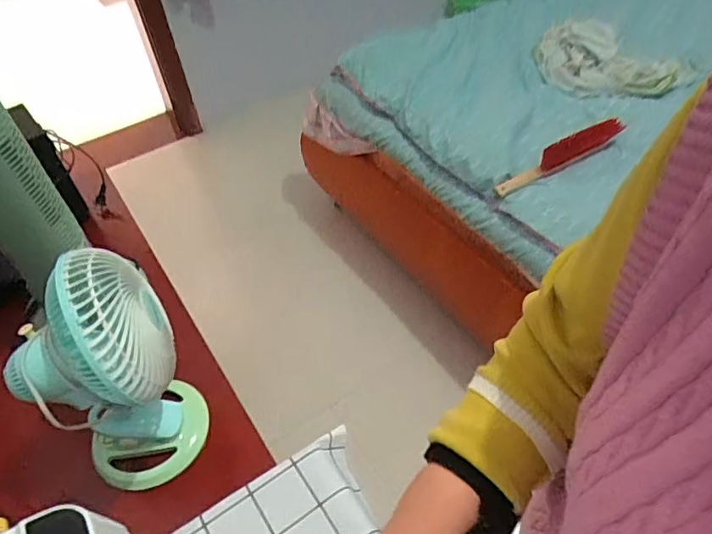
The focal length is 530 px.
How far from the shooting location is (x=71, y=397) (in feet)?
2.233

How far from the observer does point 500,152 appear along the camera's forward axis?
1.441 m

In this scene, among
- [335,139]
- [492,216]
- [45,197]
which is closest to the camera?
[45,197]

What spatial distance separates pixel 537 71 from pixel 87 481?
5.641 feet

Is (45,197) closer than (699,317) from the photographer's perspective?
No

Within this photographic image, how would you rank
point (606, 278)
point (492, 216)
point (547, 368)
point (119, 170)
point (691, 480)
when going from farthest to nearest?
point (119, 170)
point (492, 216)
point (547, 368)
point (606, 278)
point (691, 480)

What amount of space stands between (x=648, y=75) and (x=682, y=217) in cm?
167.3

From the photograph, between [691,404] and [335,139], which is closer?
[691,404]

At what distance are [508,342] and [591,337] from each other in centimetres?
8.5

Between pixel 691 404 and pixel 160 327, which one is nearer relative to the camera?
pixel 691 404

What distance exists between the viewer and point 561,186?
131.7cm

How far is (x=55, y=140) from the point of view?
1.181 m

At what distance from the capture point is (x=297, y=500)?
626 mm

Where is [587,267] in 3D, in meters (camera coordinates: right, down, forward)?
(0.154, 0.000, 0.353)

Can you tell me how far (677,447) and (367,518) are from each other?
44.4 centimetres

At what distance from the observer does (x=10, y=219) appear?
79.5 cm

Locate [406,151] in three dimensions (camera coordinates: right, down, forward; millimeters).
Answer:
(147, -337, 1546)

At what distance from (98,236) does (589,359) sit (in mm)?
1185

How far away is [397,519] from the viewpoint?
0.401 meters

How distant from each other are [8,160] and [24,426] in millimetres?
627

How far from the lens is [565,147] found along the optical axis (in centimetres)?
135.0

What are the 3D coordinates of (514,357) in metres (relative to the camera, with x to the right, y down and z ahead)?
(0.127, 0.073, 0.428)

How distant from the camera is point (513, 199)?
50.91 inches
